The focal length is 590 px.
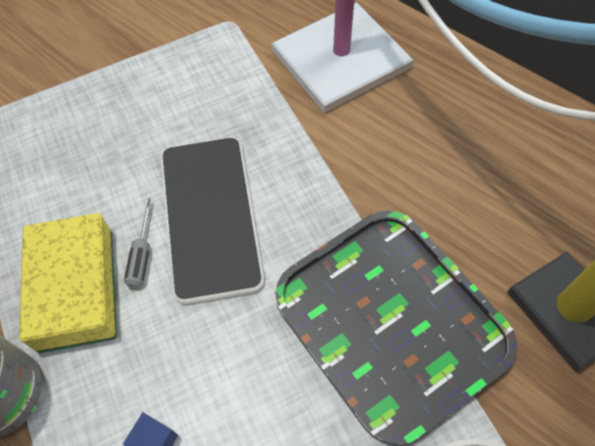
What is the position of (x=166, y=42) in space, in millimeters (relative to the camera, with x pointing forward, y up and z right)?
(639, 195, -142)

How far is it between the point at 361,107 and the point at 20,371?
384 millimetres

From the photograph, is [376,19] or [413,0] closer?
[376,19]

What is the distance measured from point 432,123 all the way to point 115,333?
13.79 inches

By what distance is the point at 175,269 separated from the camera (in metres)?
0.501

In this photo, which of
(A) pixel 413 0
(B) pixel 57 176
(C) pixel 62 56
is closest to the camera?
(B) pixel 57 176

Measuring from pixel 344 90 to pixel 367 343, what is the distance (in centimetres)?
25.0

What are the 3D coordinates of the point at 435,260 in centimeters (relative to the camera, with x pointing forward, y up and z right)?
(50.7, -3.2, 11.6)

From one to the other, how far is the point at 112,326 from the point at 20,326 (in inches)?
2.71

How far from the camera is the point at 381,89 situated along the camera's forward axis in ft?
1.976

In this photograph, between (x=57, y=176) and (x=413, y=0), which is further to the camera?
(x=413, y=0)

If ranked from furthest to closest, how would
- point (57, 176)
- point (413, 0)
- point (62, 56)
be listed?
point (413, 0) > point (62, 56) > point (57, 176)

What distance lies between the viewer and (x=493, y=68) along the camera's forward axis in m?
0.613

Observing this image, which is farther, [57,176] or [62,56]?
[62,56]

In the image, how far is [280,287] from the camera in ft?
1.601

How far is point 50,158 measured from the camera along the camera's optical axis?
567 millimetres

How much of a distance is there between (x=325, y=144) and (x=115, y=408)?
299mm

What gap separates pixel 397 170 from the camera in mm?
556

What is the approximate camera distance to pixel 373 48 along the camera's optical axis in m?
0.609

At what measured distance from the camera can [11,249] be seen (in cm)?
52.1

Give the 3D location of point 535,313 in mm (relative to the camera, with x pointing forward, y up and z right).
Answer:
(475, -71, 186)

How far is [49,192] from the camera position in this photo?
54.9 centimetres

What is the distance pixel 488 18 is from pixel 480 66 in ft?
0.143
